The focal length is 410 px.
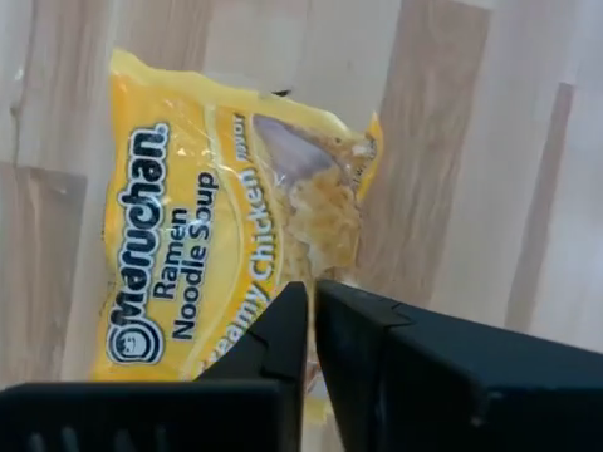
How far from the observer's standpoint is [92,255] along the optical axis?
0.18 m

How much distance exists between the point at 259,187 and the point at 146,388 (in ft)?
0.42

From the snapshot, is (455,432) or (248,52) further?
(248,52)

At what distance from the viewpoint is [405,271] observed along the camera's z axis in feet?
0.69

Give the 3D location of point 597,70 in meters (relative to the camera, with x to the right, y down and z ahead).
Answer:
(0.152, -0.080, 0.221)

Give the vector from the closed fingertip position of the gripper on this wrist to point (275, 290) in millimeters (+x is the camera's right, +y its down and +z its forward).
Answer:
(-12, 6, 54)

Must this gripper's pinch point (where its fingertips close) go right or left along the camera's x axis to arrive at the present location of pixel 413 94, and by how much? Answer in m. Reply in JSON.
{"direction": "right", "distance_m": 0.053}

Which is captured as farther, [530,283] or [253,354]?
[530,283]

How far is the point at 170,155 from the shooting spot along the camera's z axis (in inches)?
6.09

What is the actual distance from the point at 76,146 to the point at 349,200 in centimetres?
12.6

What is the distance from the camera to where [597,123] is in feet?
0.73

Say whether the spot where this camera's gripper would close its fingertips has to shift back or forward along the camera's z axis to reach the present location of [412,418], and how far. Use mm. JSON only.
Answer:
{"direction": "back", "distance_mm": 61}

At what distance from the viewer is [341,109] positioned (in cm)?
19.9

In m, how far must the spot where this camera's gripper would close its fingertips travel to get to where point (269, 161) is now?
0.07

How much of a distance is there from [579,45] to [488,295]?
136mm

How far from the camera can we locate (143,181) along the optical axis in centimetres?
15.4

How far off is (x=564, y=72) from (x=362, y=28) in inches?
4.27

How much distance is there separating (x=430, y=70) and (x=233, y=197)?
4.75 inches

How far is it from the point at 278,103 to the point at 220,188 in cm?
4.1

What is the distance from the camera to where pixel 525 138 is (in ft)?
0.71

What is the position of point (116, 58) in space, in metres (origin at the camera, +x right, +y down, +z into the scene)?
(-0.081, -0.074, 0.172)

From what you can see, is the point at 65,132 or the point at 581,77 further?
the point at 581,77

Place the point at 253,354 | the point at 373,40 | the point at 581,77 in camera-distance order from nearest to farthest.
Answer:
1. the point at 253,354
2. the point at 373,40
3. the point at 581,77

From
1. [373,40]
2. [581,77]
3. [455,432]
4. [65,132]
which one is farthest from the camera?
[581,77]

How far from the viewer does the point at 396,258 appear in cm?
21.0

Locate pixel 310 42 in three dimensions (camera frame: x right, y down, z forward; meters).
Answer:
(0.004, -0.087, 0.193)

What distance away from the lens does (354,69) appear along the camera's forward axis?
0.20 m
